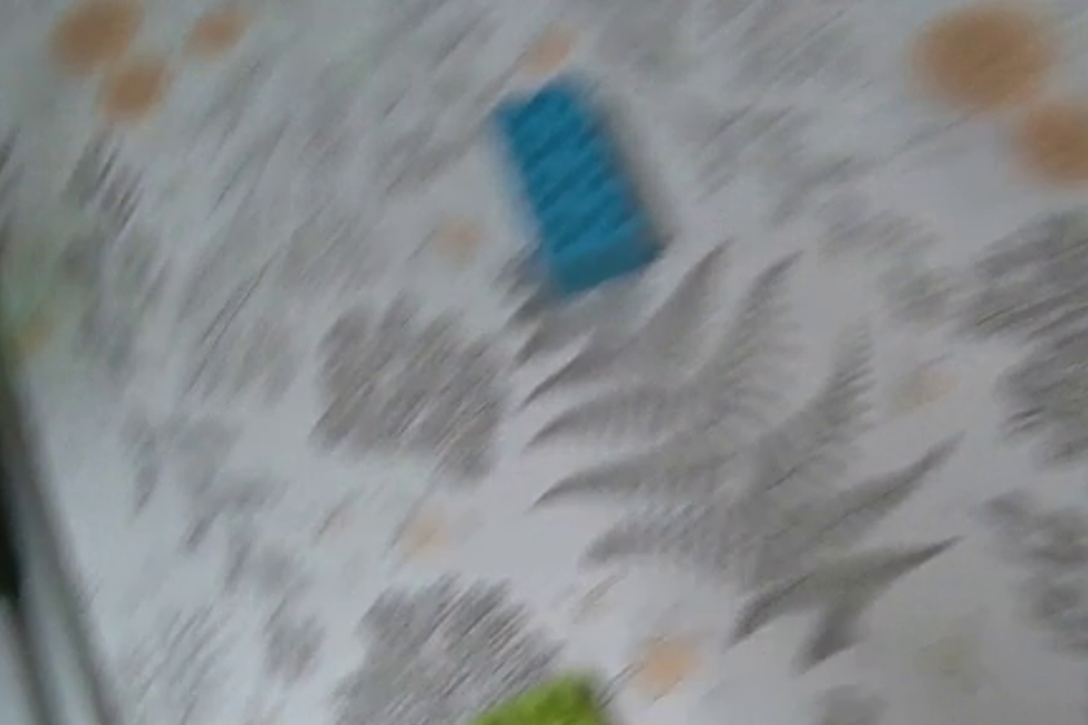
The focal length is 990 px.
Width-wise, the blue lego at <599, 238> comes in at 3.1 centimetres.
